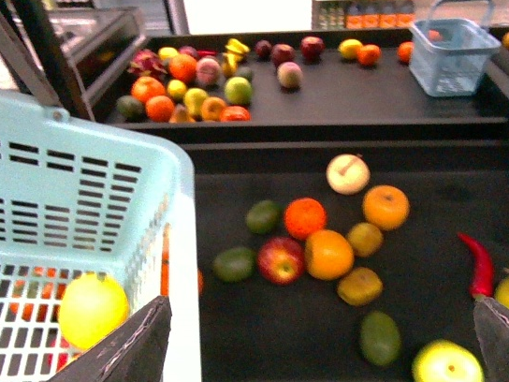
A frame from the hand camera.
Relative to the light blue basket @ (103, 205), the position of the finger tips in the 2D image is lower.
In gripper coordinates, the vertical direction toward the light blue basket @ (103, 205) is down.
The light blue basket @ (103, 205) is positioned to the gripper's left.
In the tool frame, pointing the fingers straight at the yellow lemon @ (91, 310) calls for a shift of 0.209 m left and 0.190 m down.
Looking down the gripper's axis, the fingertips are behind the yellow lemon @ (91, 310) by 0.205 m.
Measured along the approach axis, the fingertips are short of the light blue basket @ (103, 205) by 0.287 m.
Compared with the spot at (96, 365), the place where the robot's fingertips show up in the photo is higher.
